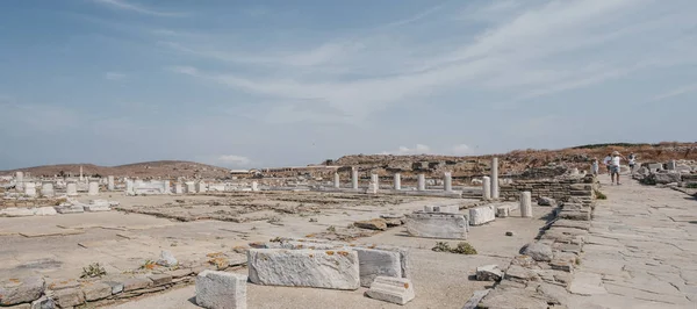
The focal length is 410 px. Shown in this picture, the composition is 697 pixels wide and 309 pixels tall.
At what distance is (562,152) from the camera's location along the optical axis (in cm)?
4400

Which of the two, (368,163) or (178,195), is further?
(368,163)

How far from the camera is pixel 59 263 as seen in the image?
695 cm

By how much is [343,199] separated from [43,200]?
1582 centimetres

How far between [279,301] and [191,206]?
15.6 m

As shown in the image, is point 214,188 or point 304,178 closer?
point 214,188

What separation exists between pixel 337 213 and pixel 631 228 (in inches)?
368

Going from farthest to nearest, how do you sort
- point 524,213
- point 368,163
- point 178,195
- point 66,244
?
point 368,163
point 178,195
point 524,213
point 66,244

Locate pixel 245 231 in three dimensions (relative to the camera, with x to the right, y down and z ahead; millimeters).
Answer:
(-2736, 2056, 10805)

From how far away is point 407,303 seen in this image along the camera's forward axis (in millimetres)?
4703

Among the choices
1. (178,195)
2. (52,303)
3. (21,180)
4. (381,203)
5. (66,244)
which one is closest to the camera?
(52,303)

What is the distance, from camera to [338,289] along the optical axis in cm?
517

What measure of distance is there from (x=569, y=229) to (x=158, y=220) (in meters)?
12.4

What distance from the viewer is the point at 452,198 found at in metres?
22.0

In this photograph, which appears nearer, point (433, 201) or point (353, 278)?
point (353, 278)

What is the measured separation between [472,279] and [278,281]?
2661mm

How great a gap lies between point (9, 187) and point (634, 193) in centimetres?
4515

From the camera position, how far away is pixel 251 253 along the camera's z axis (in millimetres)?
5570

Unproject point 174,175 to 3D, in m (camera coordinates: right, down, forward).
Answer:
(-27.07, 3.35, 63.28)

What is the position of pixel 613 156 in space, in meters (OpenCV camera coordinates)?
(12.93, 0.08, 19.78)

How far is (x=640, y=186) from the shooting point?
20.0 m

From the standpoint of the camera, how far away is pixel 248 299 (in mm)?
4938

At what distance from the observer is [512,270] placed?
16.0 ft
